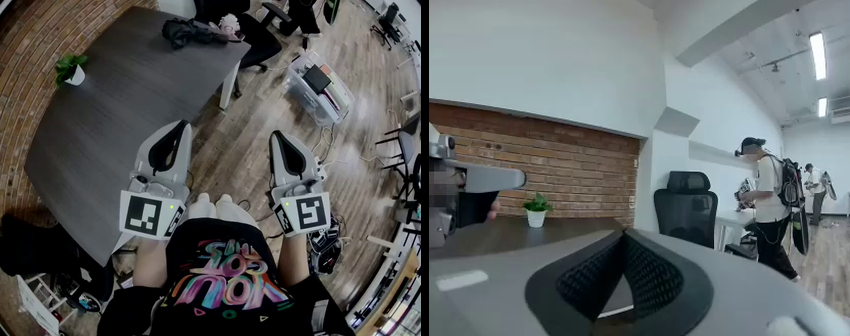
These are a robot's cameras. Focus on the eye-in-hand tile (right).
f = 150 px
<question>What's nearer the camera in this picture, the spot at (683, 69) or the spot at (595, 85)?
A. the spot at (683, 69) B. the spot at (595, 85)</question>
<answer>B</answer>
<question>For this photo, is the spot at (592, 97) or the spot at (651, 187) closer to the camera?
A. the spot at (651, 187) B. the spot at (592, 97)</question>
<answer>B</answer>
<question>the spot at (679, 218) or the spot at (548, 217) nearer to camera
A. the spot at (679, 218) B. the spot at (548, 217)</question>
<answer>B</answer>
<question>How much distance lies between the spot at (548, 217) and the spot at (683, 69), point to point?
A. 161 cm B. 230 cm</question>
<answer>A</answer>
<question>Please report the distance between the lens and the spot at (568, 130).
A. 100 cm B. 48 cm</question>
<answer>A</answer>
